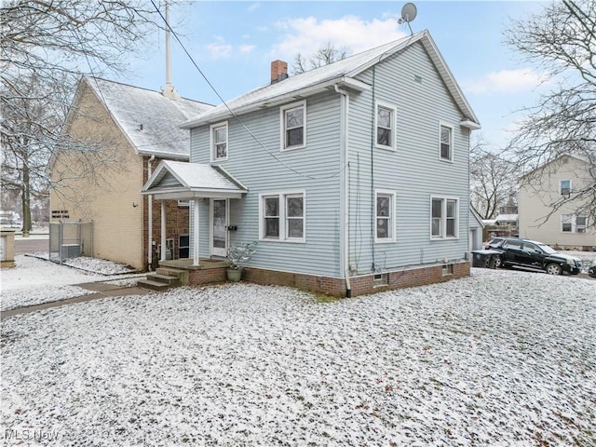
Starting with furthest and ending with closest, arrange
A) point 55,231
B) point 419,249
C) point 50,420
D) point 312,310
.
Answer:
point 55,231, point 419,249, point 312,310, point 50,420

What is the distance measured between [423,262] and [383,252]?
2131mm

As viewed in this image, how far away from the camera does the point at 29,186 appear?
24.6 feet

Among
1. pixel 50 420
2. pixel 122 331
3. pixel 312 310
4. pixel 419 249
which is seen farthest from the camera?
pixel 419 249

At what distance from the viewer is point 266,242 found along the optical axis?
11242 millimetres

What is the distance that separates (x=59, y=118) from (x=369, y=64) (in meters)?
7.09

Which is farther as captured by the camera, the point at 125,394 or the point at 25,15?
the point at 25,15

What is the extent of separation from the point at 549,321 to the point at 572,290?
15.4 ft

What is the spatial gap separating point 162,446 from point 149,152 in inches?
494

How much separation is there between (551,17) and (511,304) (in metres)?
7.18

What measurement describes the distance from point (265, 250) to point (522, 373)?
24.1 feet

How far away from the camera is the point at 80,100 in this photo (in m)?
7.21

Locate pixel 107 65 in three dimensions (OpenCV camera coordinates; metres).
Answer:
(-3.17, -2.62, 6.39)

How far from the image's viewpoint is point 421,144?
11.9 metres

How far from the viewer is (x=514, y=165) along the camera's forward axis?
9.59m

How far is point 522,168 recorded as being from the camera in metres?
9.62

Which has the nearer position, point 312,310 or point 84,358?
point 84,358

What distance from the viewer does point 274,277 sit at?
10.9m

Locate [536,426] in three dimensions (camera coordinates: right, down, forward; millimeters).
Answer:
(2556, 2168, 4113)

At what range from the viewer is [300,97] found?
1018 centimetres

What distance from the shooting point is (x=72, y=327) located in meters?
7.07

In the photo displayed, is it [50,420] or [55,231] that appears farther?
[55,231]

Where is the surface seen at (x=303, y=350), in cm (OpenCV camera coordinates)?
(8, 189, 572)
